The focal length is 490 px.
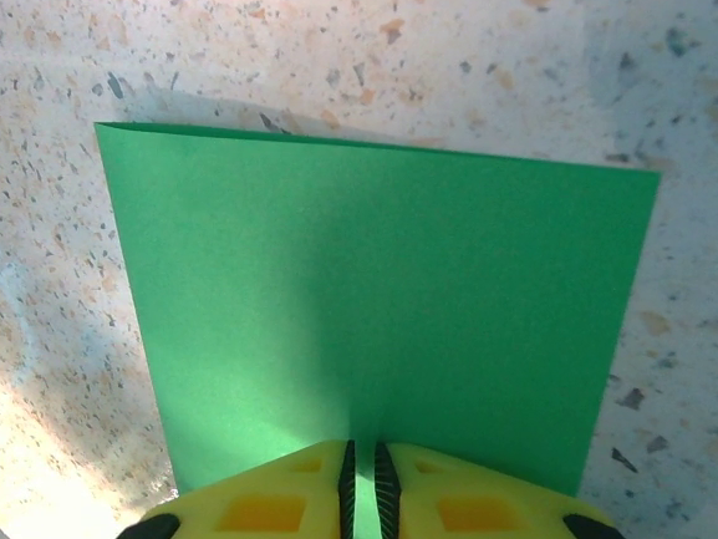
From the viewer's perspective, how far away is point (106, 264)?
0.391ft

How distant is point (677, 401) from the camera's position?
6.1 centimetres

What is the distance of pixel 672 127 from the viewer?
52 mm

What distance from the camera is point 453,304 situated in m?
0.071

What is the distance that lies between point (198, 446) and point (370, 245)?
0.079m

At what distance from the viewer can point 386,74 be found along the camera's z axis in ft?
0.219

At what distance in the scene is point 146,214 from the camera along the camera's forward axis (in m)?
0.099

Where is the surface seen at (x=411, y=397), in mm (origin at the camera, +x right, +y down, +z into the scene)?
(9, 21, 81)

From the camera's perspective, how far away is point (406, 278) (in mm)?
73

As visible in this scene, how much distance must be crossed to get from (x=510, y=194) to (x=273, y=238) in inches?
1.60

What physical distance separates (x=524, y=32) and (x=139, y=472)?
156mm

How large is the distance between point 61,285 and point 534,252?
128mm

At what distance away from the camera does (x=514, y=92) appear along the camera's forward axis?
59 millimetres

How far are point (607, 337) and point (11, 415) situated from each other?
22.2cm

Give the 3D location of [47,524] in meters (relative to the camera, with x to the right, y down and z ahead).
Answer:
(-0.142, 0.117, 0.218)

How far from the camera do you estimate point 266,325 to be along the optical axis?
0.092 meters

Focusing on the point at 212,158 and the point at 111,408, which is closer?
the point at 212,158

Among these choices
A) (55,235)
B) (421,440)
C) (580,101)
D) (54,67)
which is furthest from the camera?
(55,235)

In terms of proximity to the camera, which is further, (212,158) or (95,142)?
(95,142)

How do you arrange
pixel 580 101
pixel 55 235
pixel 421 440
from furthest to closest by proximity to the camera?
pixel 55 235 → pixel 421 440 → pixel 580 101

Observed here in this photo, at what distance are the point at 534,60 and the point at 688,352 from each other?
0.131 ft

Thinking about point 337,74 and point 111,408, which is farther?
point 111,408

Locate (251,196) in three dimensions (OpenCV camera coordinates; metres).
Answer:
(-0.018, -0.012, 0.083)
